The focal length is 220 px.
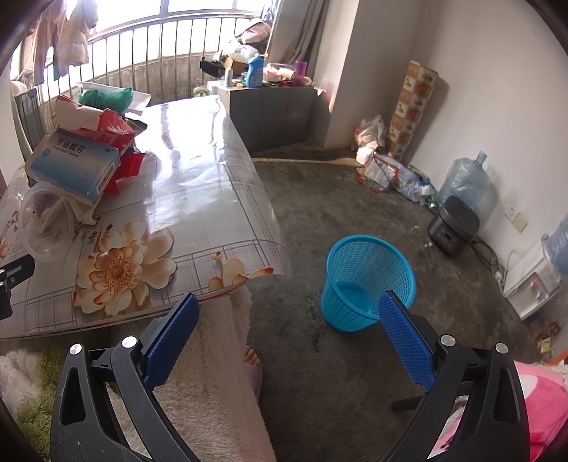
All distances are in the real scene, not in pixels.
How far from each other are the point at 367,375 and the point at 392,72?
1693mm

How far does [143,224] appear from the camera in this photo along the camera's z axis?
0.198 meters

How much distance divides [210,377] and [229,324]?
2.80 inches

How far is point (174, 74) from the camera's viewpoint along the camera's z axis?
5.292 feet

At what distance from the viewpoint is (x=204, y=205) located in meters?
0.227

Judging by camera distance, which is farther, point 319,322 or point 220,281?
point 319,322

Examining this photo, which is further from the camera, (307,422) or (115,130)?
(307,422)

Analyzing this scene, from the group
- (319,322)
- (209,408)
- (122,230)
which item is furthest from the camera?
(319,322)

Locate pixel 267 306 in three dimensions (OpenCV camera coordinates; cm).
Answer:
(-5.2, 22.7, 64.2)

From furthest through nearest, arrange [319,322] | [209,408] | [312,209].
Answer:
1. [312,209]
2. [319,322]
3. [209,408]

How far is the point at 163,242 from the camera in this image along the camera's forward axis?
0.185 m

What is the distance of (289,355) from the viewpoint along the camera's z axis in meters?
0.547

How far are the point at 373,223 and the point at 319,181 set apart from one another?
35.4 centimetres

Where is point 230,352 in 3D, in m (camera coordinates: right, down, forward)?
(-0.056, 0.125, 0.200)

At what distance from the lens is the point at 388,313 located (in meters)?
0.094

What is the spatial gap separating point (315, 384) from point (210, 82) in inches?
59.61

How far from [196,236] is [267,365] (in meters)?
0.485

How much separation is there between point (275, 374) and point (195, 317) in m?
0.531

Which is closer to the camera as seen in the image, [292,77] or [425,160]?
[292,77]

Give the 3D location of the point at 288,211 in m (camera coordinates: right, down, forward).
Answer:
(0.020, -0.083, 0.933)

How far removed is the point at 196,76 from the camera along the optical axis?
1744mm

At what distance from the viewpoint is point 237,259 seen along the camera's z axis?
0.186 metres

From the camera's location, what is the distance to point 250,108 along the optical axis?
3.349ft
